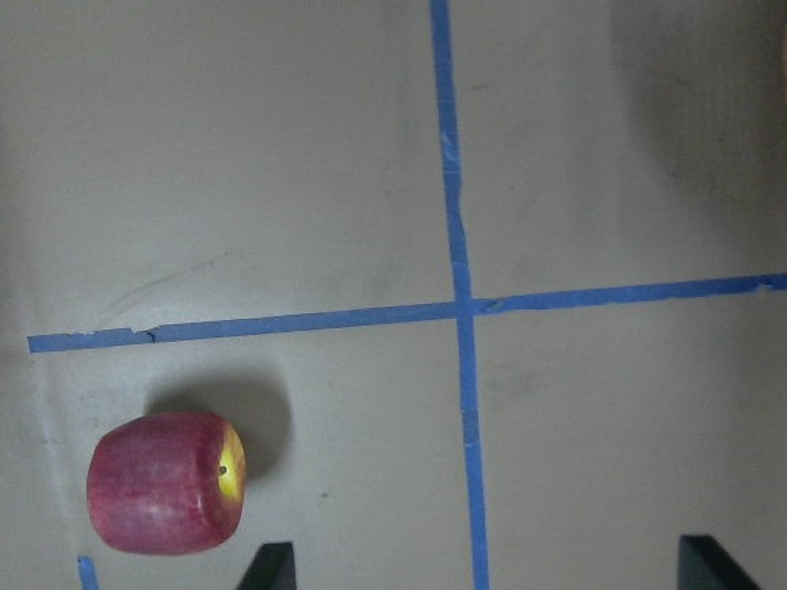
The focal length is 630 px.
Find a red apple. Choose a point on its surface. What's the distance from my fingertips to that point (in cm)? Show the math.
Where the fingertips would meet: pixel (482, 552), depth ≈ 16.0 cm
Red apple: pixel (167, 475), depth ≈ 31.6 cm
Ahead = object depth - fingertip depth = 31.6 - 16.0 = 15.6 cm
Right of the fingertips ≈ -14.7 cm
Down from the fingertips ≈ 1.7 cm
Straight-line distance = √(ahead² + right² + down²) = √(15.6² + (-14.7)² + 1.7²) = 21.5 cm
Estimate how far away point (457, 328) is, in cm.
36.5
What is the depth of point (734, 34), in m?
0.333
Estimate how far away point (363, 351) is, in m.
0.365
